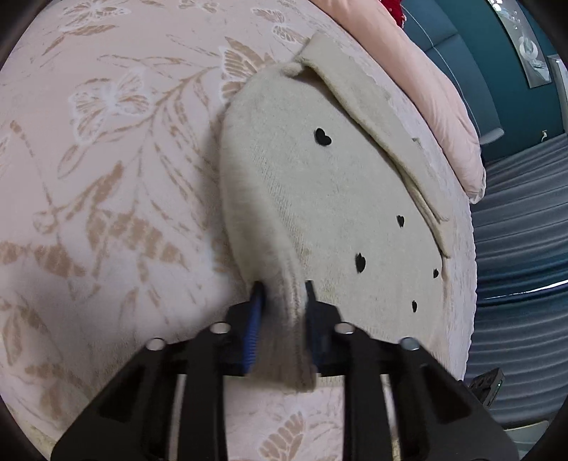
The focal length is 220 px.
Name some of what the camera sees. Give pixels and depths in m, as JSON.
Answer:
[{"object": "pink duvet", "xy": [437, 96], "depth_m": 0.633}, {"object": "pink butterfly bedspread", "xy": [107, 177], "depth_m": 0.091}, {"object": "small cream knit sweater", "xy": [330, 199], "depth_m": 0.185}]

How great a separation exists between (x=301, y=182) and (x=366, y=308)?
0.420ft

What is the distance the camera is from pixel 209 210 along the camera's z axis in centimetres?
12.9

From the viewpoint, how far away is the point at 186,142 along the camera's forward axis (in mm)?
127

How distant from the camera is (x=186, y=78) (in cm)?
13.2

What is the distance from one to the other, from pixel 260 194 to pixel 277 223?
0.020 m

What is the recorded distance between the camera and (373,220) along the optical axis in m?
0.221

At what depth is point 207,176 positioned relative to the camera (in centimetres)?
13.2

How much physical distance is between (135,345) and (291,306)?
0.284 ft

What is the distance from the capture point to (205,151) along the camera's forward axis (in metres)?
0.134

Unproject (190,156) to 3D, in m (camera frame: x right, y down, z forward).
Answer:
(-0.060, -0.048, 0.127)

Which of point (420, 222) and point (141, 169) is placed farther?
point (420, 222)

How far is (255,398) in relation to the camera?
0.113m

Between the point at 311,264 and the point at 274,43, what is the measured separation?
11.14 inches

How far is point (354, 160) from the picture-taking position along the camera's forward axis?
226 millimetres

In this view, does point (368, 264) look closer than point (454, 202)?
Yes

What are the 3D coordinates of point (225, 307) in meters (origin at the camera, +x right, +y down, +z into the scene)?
(-0.034, 0.046, 0.121)

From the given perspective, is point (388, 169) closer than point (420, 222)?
Yes
